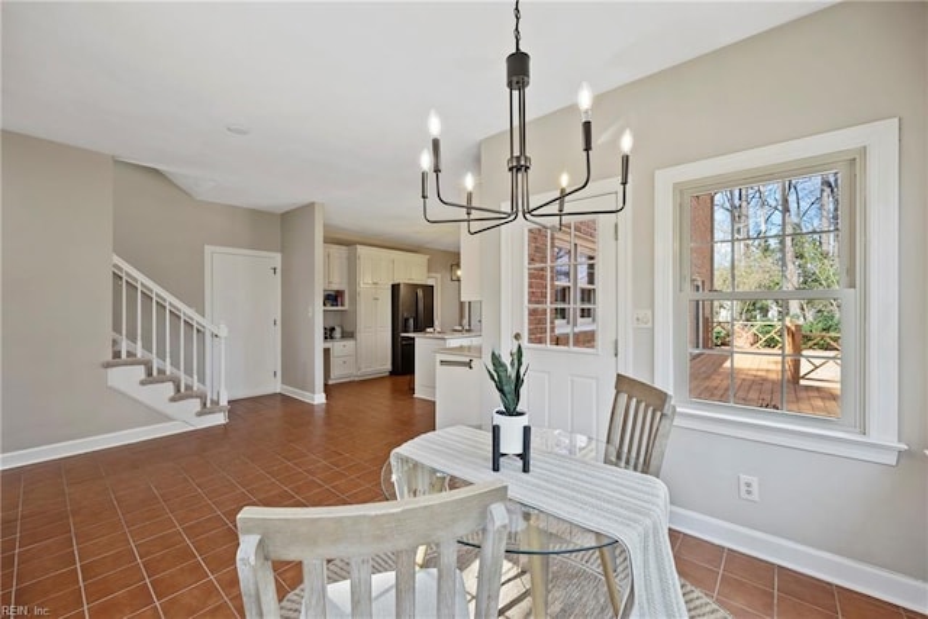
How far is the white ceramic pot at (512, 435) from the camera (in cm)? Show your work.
Opposite edges: (502, 409), (502, 454)
Actual size ≈ 15.6 cm
Size in the image = 454 - 409 = 45 px
Focal length ≈ 410 px
Distance = focal length × actual size / size in the image = 410 × 15.6 / 45 = 142.1 cm
